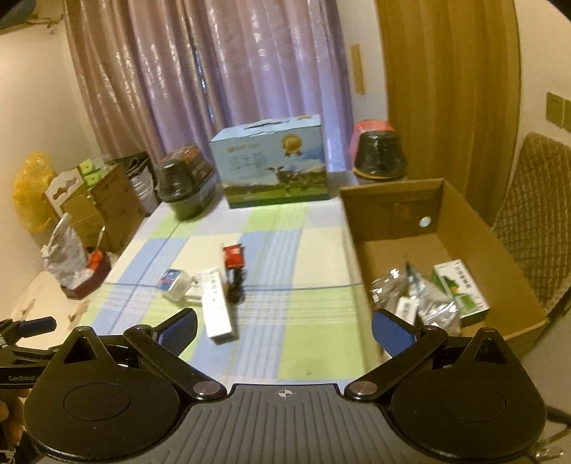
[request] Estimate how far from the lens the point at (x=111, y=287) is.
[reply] Around 55.6cm.
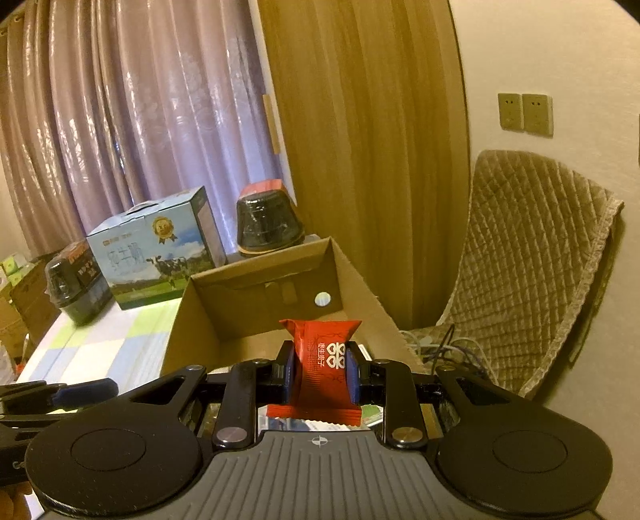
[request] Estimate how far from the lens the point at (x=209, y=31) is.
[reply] Around 101.6cm.
